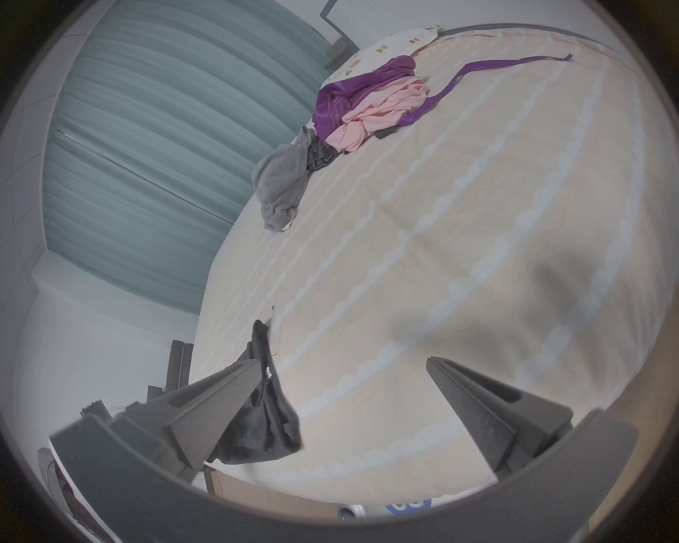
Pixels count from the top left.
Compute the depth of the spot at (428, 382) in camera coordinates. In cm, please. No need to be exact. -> About 12 centimeters.
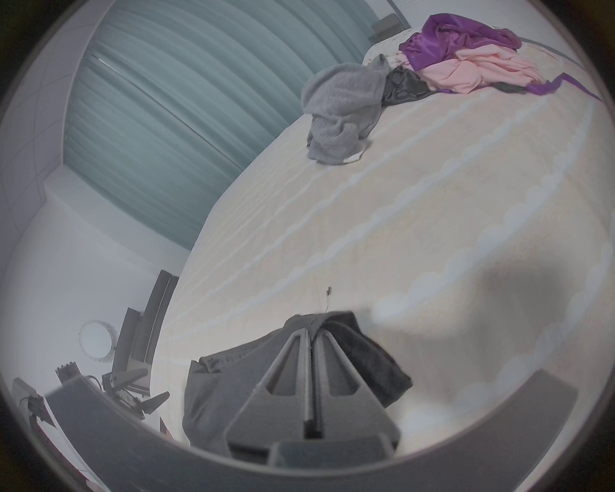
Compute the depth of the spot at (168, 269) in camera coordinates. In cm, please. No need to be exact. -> About 187 centimeters.
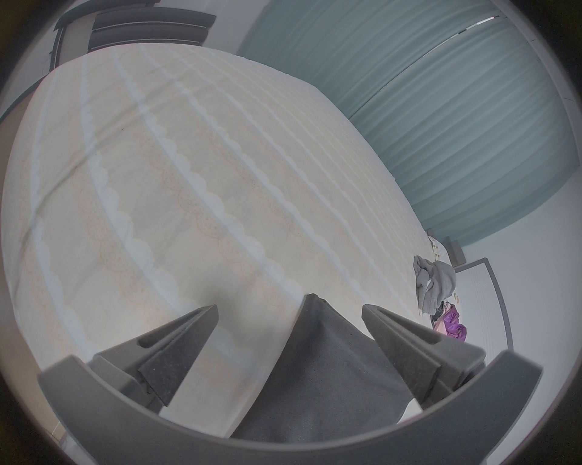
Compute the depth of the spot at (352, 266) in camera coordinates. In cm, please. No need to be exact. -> About 23 centimeters.
